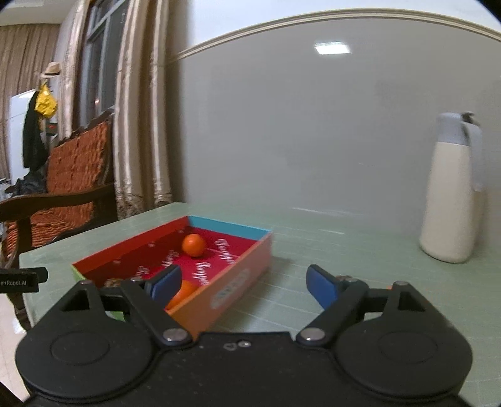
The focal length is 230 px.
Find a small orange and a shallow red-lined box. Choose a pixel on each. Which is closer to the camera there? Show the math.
Small orange: at (193, 245), depth ≈ 36.1 cm
Shallow red-lined box: at (138, 256), depth ≈ 32.1 cm
Depths: 32.1 < 36.1
Closer to the camera: shallow red-lined box
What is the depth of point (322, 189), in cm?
53.5
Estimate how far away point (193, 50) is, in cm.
64.5
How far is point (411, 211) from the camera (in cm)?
42.2
